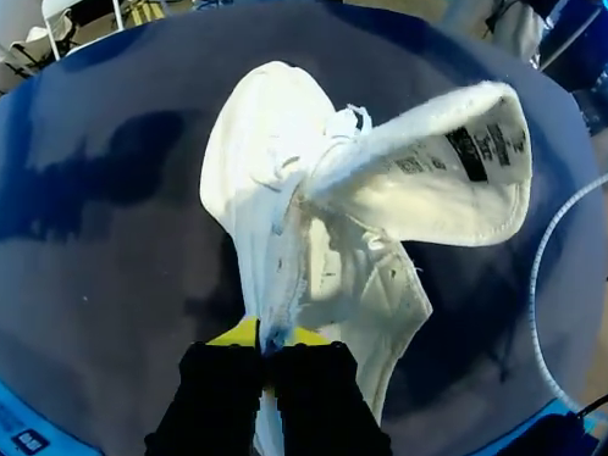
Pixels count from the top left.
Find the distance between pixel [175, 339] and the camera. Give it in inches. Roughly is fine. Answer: 8
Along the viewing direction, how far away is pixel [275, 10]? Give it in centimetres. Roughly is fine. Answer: 25
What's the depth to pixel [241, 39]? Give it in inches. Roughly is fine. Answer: 10
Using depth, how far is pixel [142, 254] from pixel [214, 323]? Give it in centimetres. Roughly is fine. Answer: 9
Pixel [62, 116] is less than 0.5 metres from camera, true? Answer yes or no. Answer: yes
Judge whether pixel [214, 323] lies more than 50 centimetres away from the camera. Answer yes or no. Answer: no
